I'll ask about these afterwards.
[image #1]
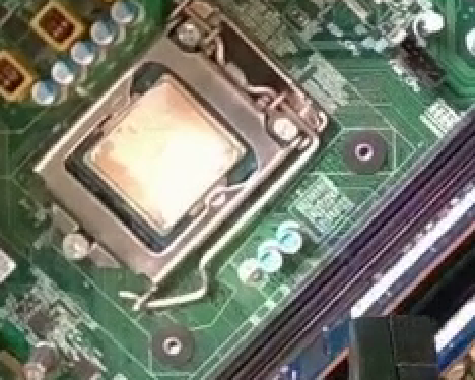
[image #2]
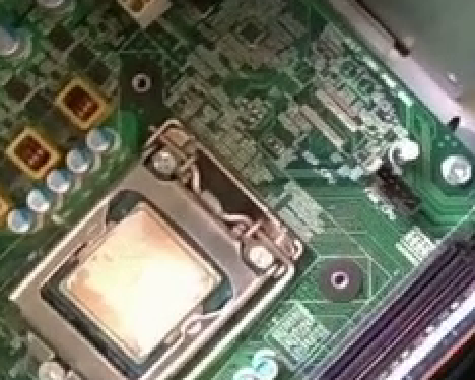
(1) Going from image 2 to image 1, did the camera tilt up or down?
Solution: down
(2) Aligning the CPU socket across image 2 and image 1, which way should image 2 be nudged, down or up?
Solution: up
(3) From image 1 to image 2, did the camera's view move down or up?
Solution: up
